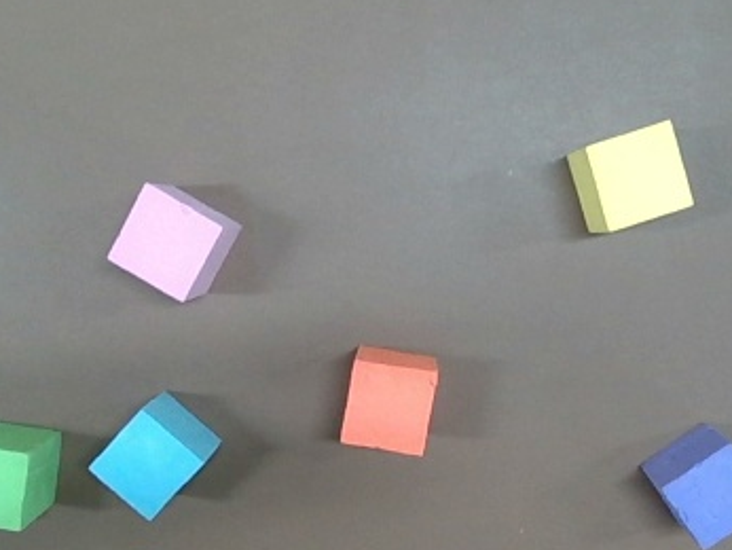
| range the point at (15,58) to the point at (601,193) (millimetres) | 431 |
| the point at (15,58) z distance from camera (millimetres) | 622 |
| the point at (470,202) depth from viewpoint (millimetres) | 612 |
